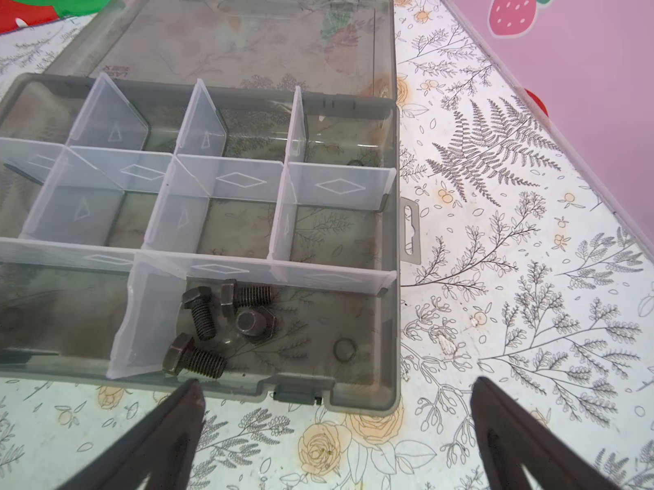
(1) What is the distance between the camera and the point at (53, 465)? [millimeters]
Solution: 181 millimetres
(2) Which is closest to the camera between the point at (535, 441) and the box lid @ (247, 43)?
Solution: The point at (535, 441)
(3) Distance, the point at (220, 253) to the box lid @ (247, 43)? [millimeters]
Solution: 226 millimetres
